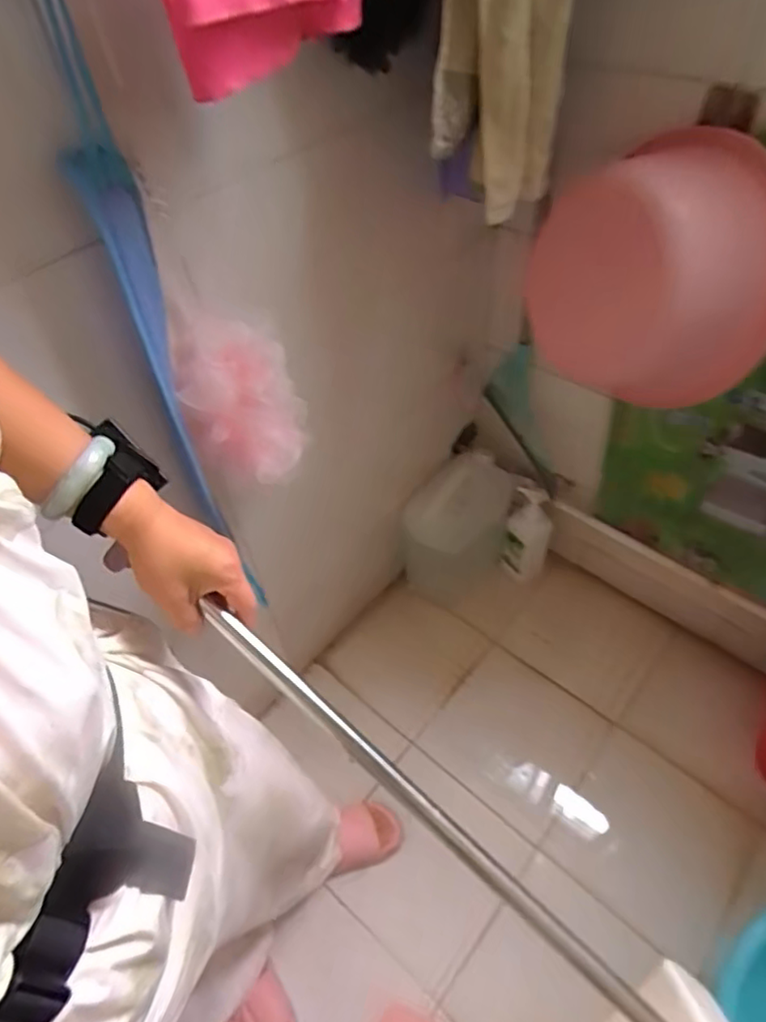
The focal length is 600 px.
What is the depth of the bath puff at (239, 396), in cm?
70.0
